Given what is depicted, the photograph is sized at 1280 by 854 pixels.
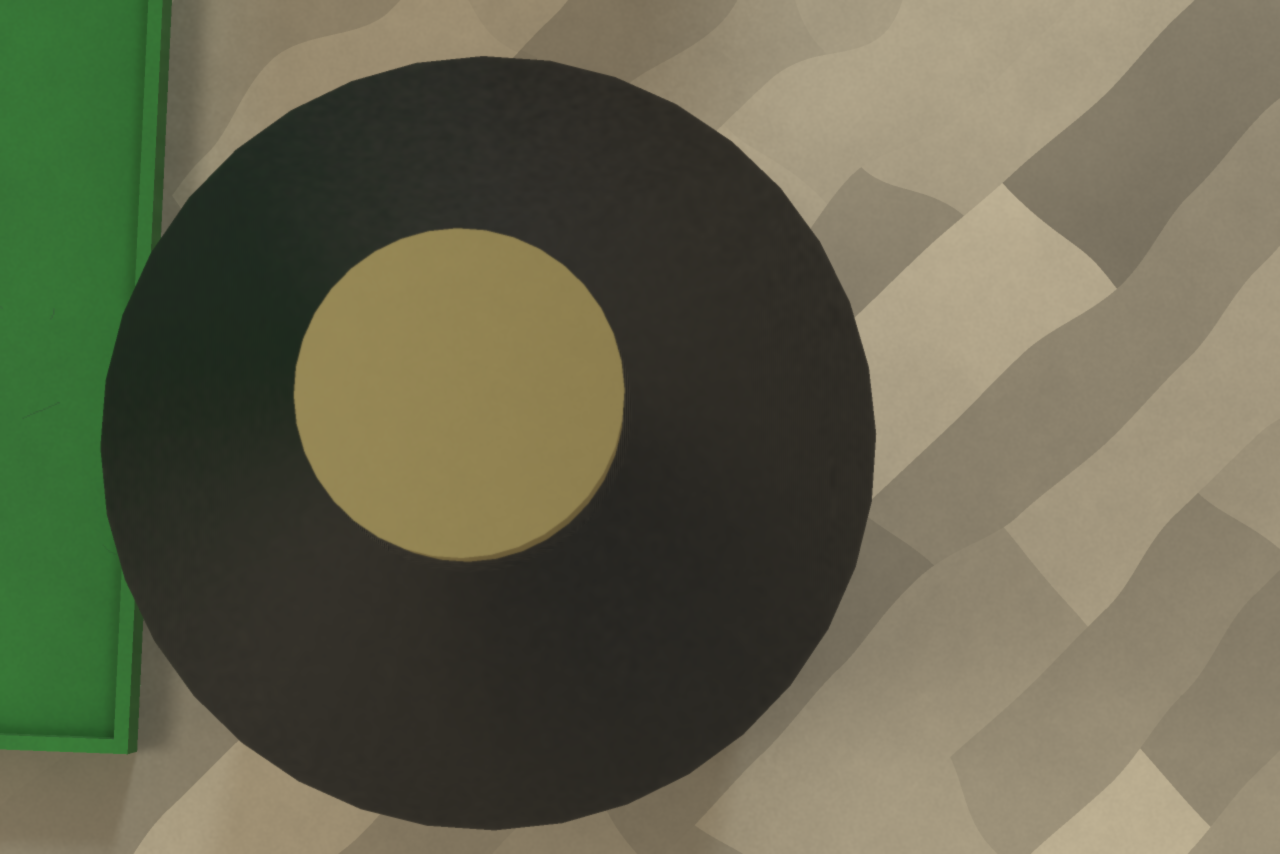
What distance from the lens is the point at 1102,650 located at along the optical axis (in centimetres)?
62.4

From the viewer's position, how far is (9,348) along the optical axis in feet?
2.042

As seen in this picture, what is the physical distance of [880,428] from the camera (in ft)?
2.054

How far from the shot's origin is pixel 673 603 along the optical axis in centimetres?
36.1

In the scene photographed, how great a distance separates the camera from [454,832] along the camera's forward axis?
24.45 inches

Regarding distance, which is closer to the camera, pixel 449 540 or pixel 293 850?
pixel 449 540

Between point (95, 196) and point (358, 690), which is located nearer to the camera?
point (358, 690)

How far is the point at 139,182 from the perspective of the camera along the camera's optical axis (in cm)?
62.4

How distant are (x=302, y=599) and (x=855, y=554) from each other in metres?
0.069

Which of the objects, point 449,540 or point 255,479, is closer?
point 449,540

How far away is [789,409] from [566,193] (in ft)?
0.116

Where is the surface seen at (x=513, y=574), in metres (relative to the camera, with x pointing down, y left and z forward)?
(0.014, 0.012, 0.340)

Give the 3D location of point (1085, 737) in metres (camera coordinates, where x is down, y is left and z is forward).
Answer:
(0.056, -0.080, 0.623)

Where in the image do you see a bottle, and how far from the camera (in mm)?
(488,443), 314 mm

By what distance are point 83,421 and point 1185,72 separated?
21.0cm

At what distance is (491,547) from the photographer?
313mm

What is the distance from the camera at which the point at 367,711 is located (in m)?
0.369

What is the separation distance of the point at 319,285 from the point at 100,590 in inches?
11.10
